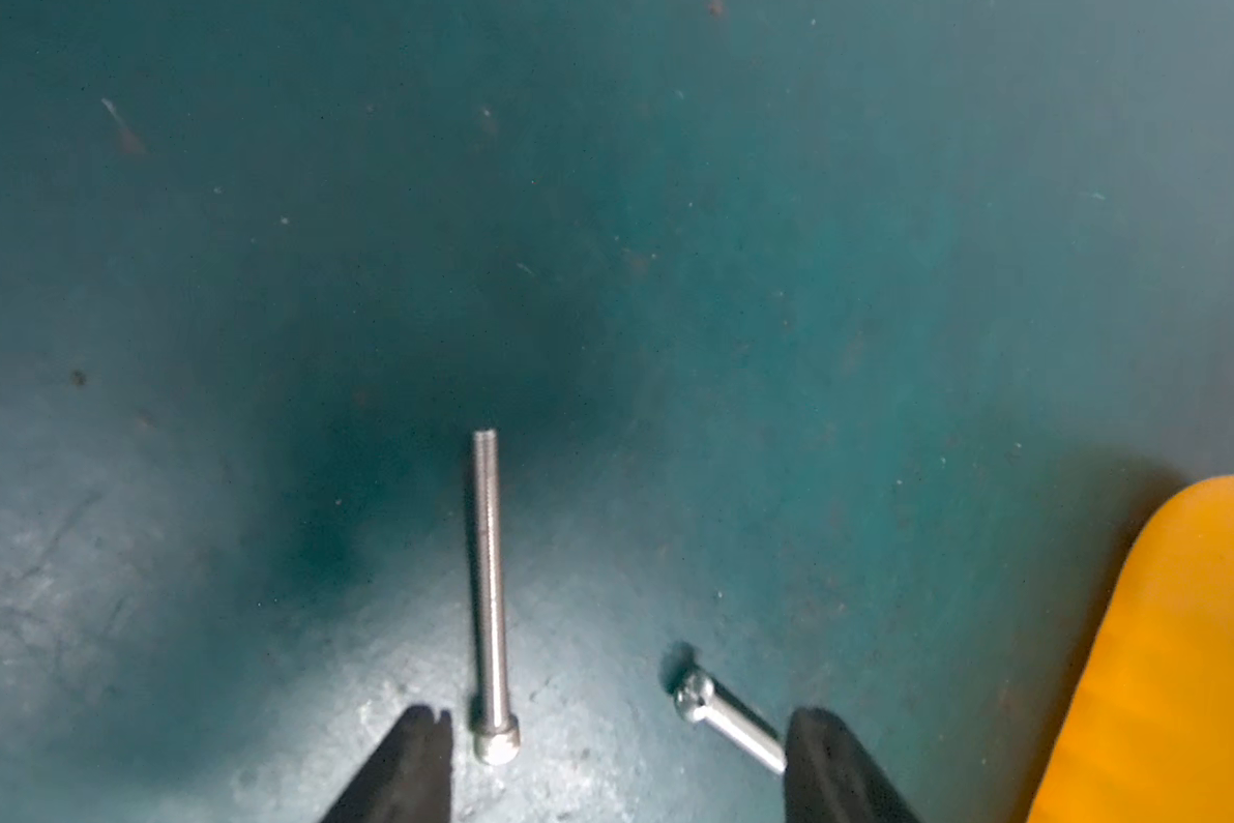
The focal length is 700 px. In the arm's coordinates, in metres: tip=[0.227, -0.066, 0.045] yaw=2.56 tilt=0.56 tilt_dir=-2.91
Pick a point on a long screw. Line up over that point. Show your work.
Long screw: pixel (492, 594)
Going straight down, the gripper lands at: (546, 640)
Error right in the image ≈ -0.010 m
Error up in the image ≈ 0.010 m
Image right, in the arm's axes = (cos(yaw), sin(yaw)) = (cos(2.56), sin(2.56)) = (-0.836, 0.549)
Image up, in the arm's axes = (-sin(yaw), cos(yaw)) = (-0.549, -0.836)
Move = error right × image right + error up × image up = -0.010 × (-0.836, 0.549) + 0.010 × (-0.549, -0.836) = (0.003, -0.014) m
New position = tip + move = (0.227, -0.066) + (0.003, -0.014) = (0.230, -0.080) m
Distance to move = √(0.003² + (-0.014)²) = 0.014 m
Already lined up (within 0.02 m)? 0.014 < 0.02, so yes
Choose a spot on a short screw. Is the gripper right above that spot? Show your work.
Short screw: pixel (727, 716)
Going straight down, the gripper lands at: (546, 640)
Error right in the image ≈ 0.038 m
Error up in the image ≈ -0.022 m
Image right, in the arm's axes = (cos(yaw), sin(yaw)) = (cos(2.56), sin(2.56)) = (-0.836, 0.549)
Image up, in the arm's axes = (-sin(yaw), cos(yaw)) = (-0.549, -0.836)
Move = error right × image right + error up × image up = 0.038 × (-0.836, 0.549) + (-0.022) × (-0.549, -0.836) = (-0.020, 0.039) m
New position = tip + move = (0.227, -0.066) + (-0.020, 0.039) = (0.207, -0.027) m
Distance to move = √((-0.020)² + 0.039²) = 0.044 m
Lined up (within 0.02 m)? 0.044 ≥ 0.02, so no
